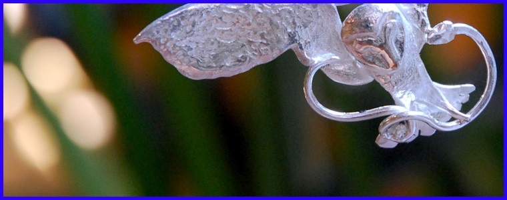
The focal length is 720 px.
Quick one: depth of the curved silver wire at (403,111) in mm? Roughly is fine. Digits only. 84
